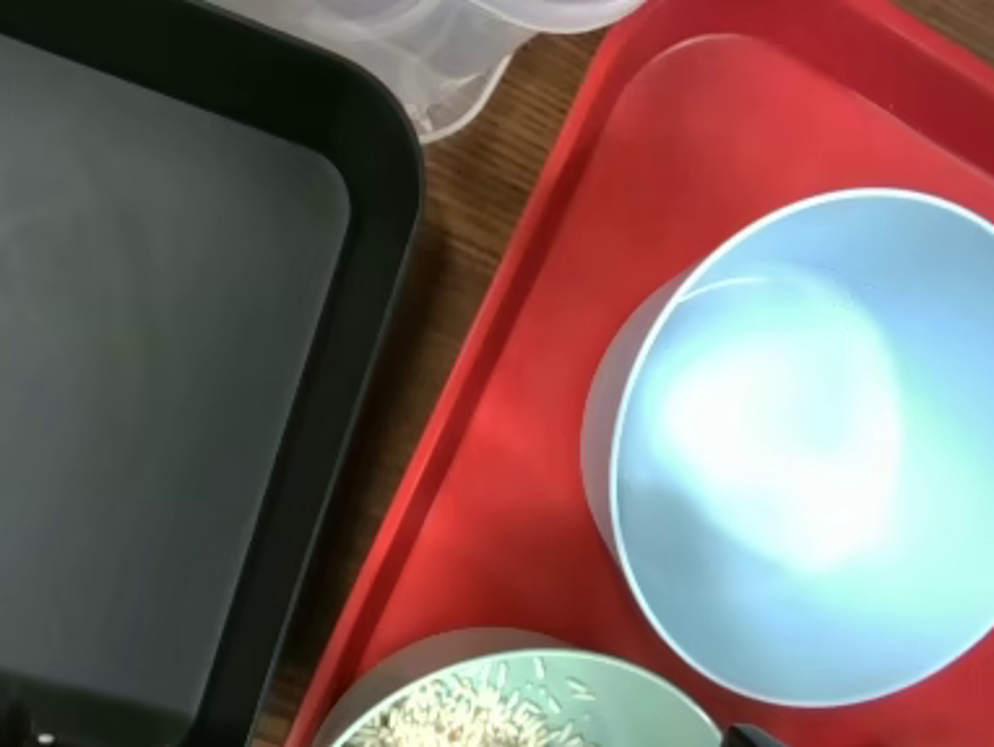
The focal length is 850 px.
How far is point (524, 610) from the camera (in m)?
0.239
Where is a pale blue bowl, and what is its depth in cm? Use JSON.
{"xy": [831, 446], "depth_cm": 24.1}
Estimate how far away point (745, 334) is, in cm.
23.1
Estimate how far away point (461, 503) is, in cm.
23.0
